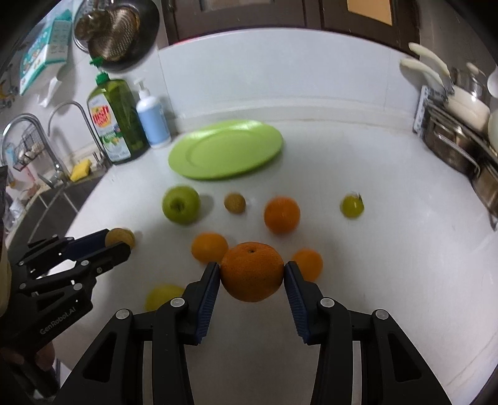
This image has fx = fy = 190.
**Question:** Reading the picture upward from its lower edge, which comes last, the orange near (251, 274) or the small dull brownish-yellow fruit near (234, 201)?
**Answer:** the small dull brownish-yellow fruit

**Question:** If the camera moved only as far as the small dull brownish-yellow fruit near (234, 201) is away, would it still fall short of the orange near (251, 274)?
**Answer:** no

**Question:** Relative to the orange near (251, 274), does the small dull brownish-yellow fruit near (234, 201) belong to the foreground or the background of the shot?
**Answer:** the background

